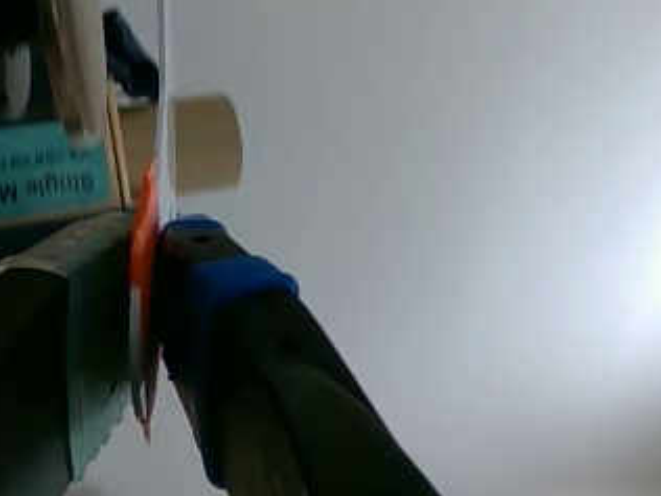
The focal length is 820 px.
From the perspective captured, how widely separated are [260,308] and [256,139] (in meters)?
1.129

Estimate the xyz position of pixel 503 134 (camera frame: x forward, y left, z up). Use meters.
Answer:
(1.293, -0.262, 0.174)

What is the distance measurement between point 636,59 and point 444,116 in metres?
0.281

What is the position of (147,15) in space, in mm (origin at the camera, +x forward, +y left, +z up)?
(1020, 233, 297)

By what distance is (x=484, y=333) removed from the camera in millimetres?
1716

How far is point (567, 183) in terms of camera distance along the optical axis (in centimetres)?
140.1

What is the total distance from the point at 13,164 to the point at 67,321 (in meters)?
0.516

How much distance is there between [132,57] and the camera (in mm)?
634

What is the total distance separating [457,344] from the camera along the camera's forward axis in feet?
5.699

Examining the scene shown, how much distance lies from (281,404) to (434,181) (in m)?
1.284

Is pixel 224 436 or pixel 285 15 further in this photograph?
pixel 285 15

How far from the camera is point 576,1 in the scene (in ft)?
3.693

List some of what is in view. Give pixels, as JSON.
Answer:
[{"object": "paddle", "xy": [162, 1]}, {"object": "metal top plate", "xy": [63, 1]}]

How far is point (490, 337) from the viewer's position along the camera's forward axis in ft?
5.691

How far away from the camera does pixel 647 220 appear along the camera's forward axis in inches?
59.73

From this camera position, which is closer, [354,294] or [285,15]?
[285,15]

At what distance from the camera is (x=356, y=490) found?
0.070 meters

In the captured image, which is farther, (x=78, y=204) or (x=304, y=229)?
(x=304, y=229)
